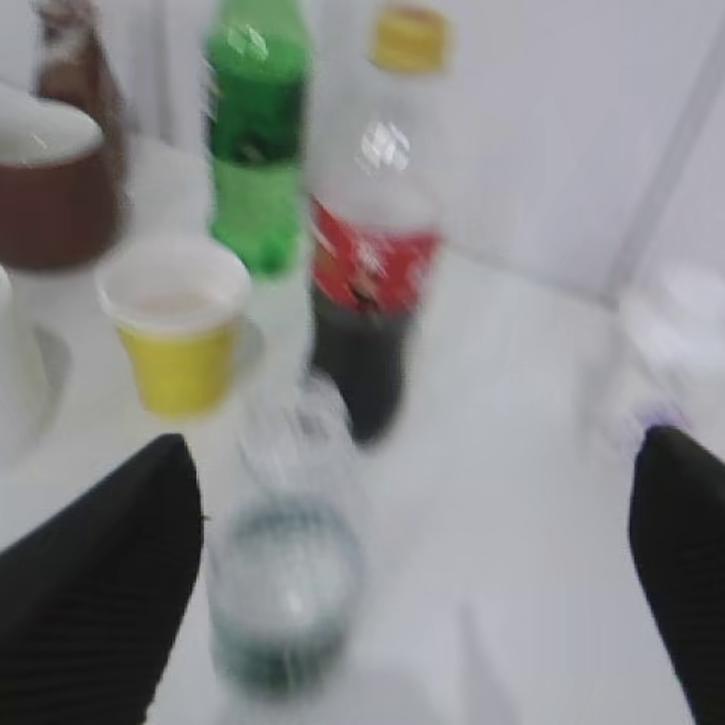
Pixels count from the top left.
The gap between the jaw tips and the green soda bottle located at (256, 49) is about 16.2 inches.
